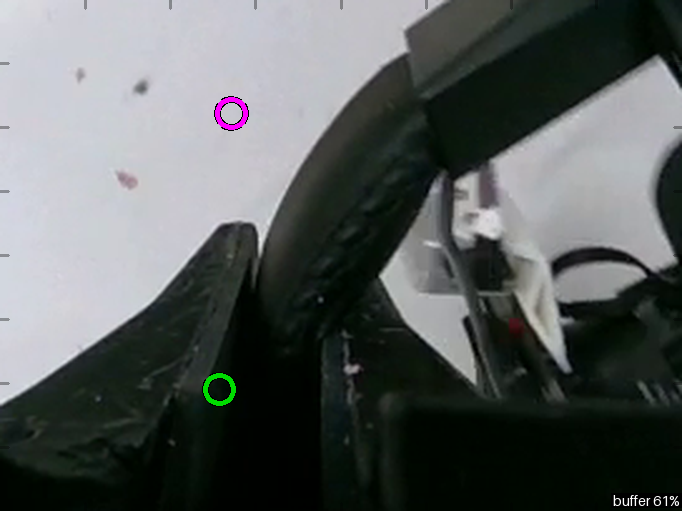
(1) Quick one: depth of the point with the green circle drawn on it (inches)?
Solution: 4.1
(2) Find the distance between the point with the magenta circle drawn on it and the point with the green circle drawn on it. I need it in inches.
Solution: 21.3
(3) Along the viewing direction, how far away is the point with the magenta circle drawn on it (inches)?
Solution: 24.9
